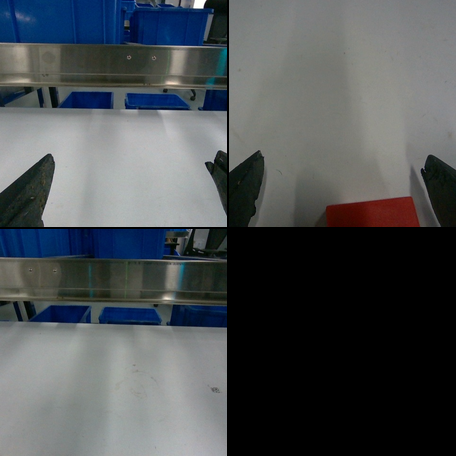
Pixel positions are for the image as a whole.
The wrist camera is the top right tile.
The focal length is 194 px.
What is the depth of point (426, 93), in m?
0.14
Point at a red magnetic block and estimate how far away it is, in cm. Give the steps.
Pixel: (370, 212)
Edges: (325, 211), (416, 211)
Size in pixels = 416 − 325 = 91 px
Real size ≈ 4.0 cm
Depth = focal length × real size ÷ size in pixels = 194 × 4.0 ÷ 91 = 8.5 cm
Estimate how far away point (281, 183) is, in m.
0.12
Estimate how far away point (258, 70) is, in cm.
15.4
